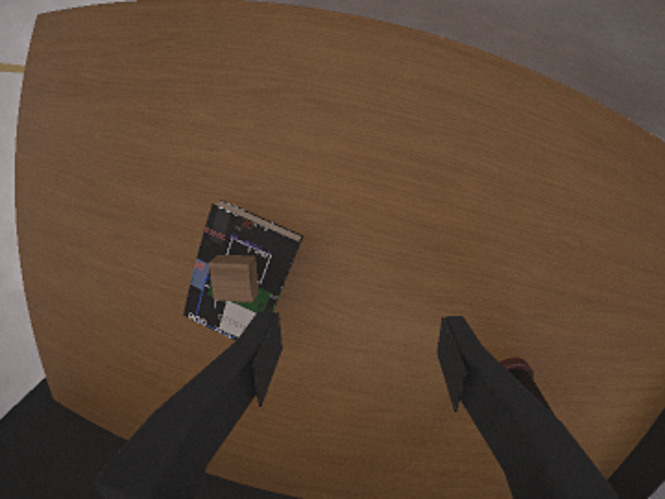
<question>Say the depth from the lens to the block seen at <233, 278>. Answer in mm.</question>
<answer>roughly 413 mm</answer>
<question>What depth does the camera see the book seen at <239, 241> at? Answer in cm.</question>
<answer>roughly 43.1 cm</answer>
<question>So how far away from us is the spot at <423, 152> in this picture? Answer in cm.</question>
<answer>roughly 40.4 cm</answer>
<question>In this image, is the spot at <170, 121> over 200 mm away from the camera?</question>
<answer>yes</answer>
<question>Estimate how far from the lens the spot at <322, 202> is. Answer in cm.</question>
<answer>roughly 43.6 cm</answer>
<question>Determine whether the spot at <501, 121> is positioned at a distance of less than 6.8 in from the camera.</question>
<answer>no</answer>
